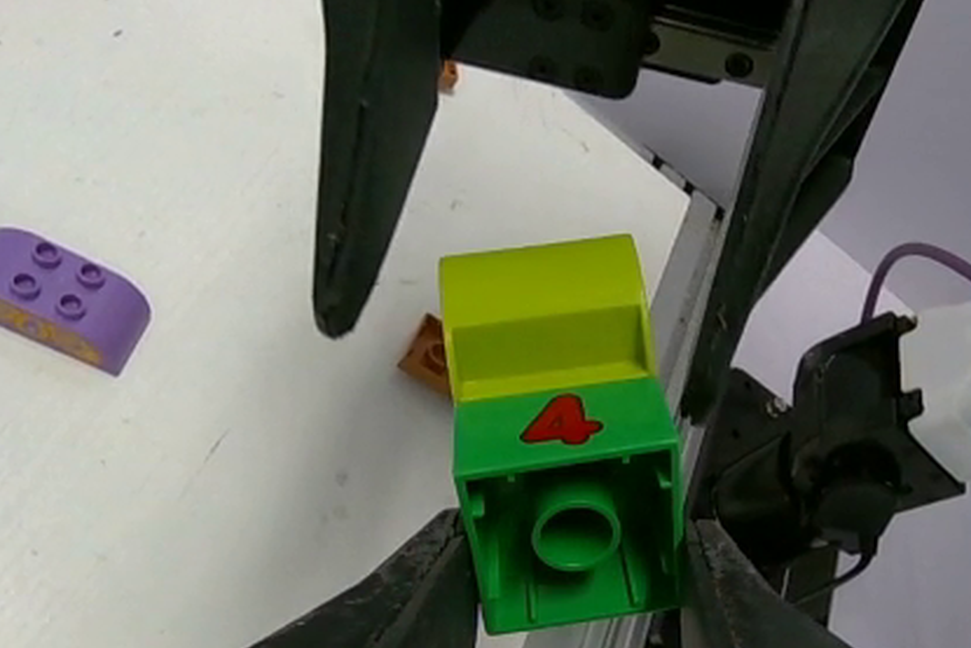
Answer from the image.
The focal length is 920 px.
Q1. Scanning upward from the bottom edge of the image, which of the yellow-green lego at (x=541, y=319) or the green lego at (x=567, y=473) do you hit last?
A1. the yellow-green lego

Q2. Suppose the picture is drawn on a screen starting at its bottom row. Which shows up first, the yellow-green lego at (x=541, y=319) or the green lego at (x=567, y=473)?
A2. the green lego

